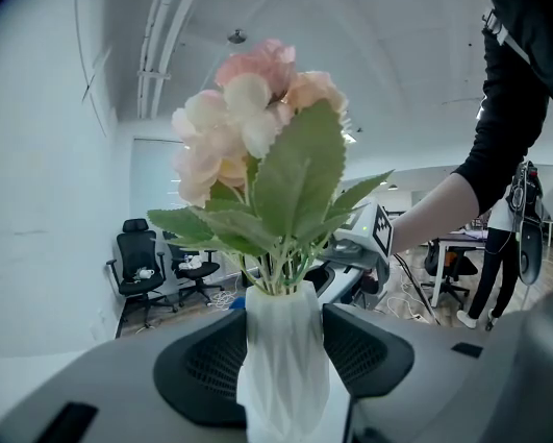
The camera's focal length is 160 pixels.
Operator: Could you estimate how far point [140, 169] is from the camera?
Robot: 1.82 meters from the camera.
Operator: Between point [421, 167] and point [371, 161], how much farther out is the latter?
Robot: 1.06 meters behind.
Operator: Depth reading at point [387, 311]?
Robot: Approximately 1.28 meters.
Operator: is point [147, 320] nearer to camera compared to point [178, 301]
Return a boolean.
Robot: true
